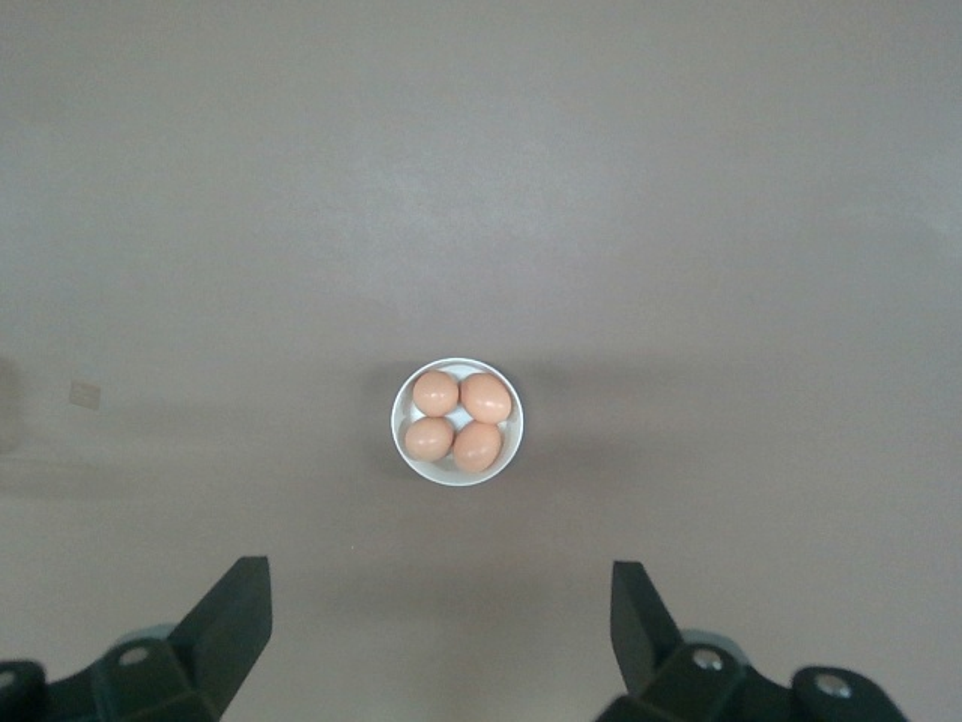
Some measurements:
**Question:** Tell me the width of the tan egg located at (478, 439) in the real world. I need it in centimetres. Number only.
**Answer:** 4.3

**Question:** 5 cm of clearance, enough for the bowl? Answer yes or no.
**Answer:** No

